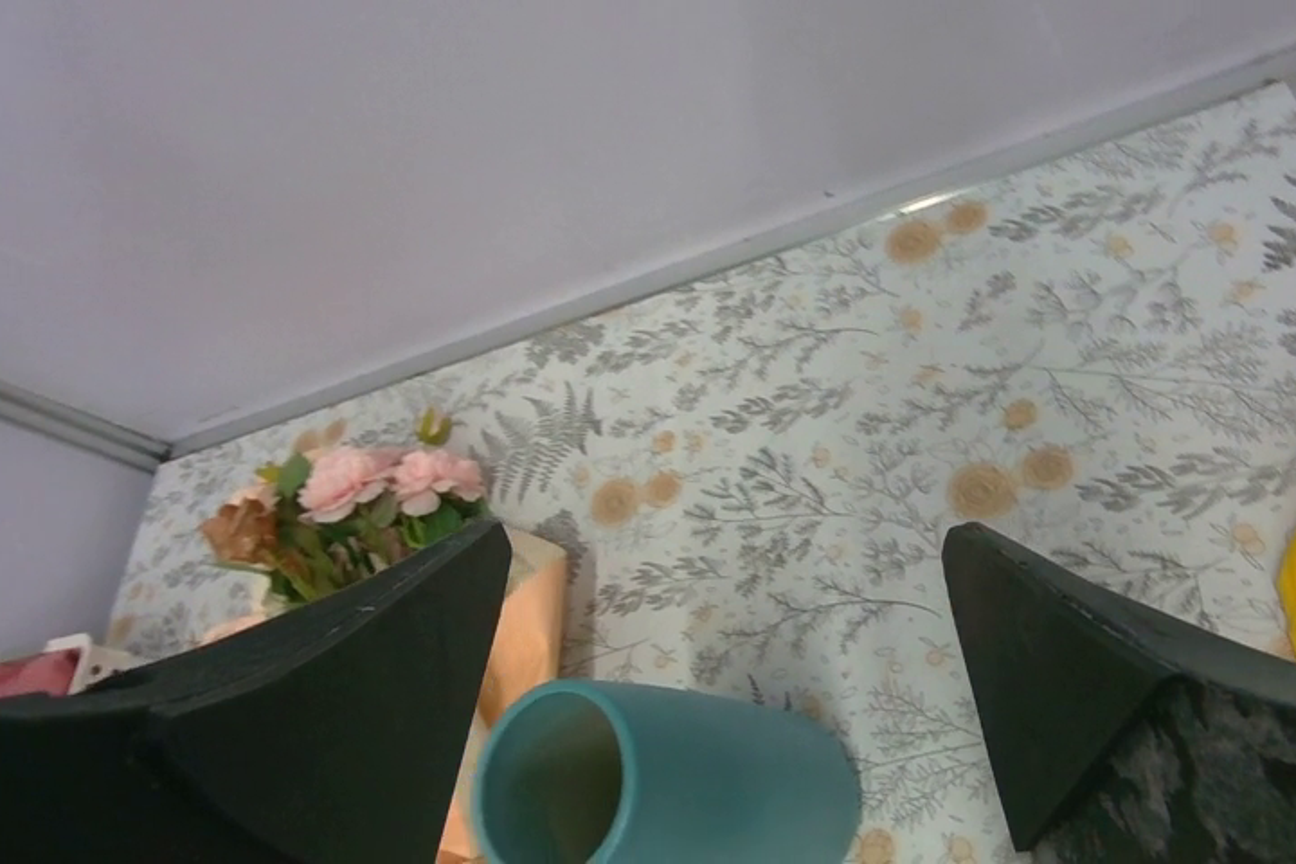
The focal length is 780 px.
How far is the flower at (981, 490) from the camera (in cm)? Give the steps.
Actual size ≈ 4.0 cm
Endpoints: (947, 490), (1016, 490)
Size in pixels = 1016 - 947 = 69 px
Distance = focal length · actual size / size in pixels = 780 · 4.0 / 69 = 45.2 cm
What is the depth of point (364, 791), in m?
0.09
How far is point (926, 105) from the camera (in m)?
0.54
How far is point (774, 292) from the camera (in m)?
0.60
